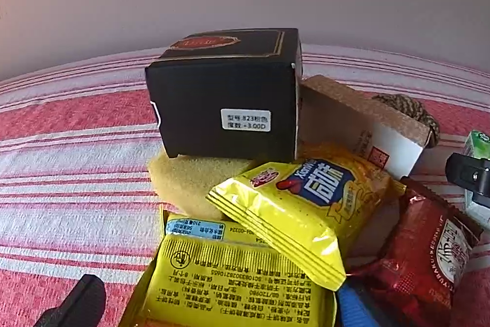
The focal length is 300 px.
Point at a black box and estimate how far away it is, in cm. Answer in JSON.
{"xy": [223, 92], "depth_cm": 10.7}
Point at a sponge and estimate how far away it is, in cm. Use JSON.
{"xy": [183, 180], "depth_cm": 12.7}
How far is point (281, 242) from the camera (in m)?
0.105
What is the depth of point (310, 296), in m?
0.100
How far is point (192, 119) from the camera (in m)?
0.116
